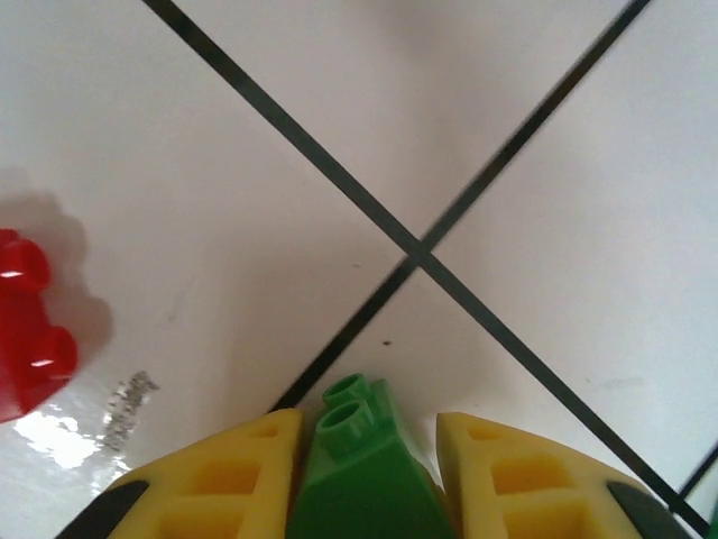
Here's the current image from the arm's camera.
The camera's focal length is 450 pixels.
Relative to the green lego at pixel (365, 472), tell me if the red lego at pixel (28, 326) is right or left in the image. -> Left
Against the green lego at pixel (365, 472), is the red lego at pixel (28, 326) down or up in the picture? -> Up
